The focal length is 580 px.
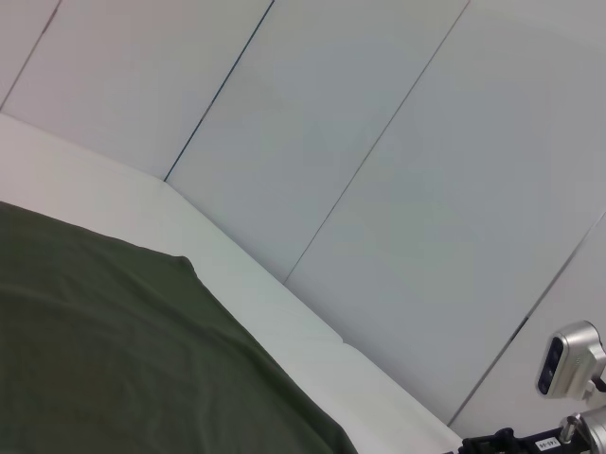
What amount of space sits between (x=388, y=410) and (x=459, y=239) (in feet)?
1.032

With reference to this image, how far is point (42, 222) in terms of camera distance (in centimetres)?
62.8

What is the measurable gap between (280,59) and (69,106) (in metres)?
0.413

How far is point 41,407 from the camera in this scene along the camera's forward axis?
362 millimetres

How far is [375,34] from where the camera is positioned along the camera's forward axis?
1.068 meters

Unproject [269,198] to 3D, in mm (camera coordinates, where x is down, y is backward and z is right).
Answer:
(-66, -1143, -53)

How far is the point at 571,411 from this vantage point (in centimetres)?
82.0

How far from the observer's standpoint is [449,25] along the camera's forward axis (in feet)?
3.292

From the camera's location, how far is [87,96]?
1.044 meters

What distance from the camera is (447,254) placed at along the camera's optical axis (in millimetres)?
946

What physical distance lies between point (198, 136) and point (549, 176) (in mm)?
706

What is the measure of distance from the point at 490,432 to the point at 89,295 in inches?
24.70

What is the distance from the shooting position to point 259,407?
0.541 m

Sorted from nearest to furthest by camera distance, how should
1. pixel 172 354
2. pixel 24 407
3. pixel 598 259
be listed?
pixel 24 407
pixel 172 354
pixel 598 259

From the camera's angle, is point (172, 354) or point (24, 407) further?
point (172, 354)

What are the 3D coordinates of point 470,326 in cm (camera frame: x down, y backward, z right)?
(15.0, -90.9, 27.2)

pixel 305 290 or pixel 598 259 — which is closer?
pixel 598 259

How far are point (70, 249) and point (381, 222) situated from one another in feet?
1.845

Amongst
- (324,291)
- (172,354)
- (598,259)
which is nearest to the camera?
(172,354)

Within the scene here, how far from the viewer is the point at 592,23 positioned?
89.0 cm

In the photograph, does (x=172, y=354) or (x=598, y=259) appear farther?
(x=598, y=259)

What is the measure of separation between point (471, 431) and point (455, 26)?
0.667m

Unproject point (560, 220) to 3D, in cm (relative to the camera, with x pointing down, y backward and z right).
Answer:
(-1.6, -86.9, 39.4)
